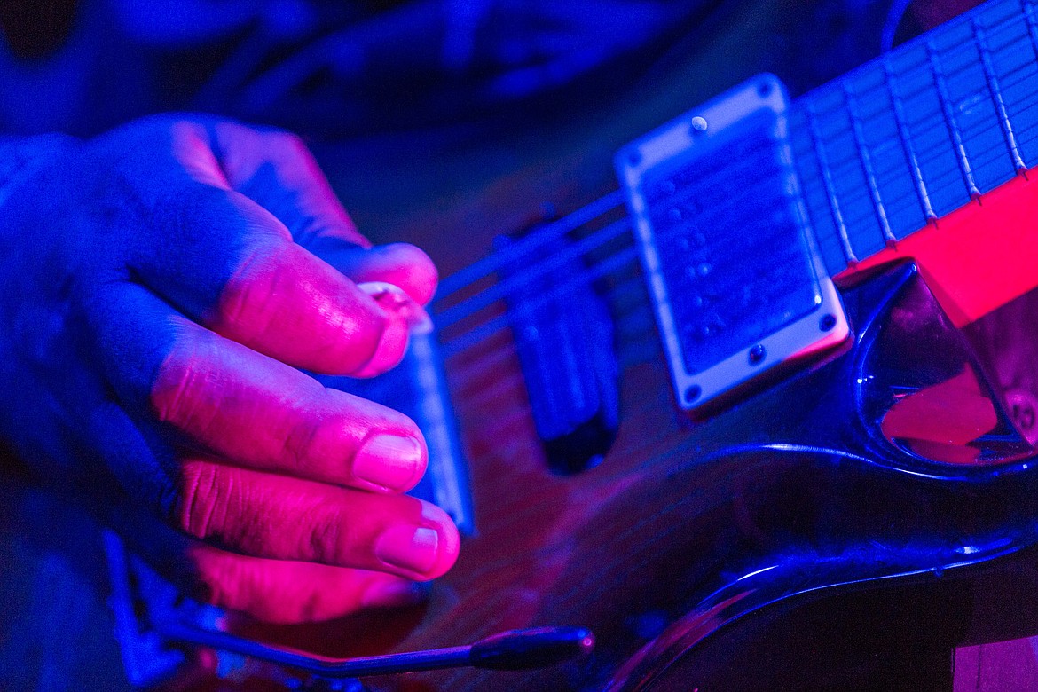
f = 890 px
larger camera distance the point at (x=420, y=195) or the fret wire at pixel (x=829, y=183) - The point at (x=420, y=195).
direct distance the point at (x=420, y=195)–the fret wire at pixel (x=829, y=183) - 18.1 cm.
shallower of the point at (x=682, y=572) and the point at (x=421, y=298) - The point at (x=682, y=572).
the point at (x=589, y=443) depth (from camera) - 30.5 cm.
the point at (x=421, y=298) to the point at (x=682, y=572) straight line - 14.4 cm.
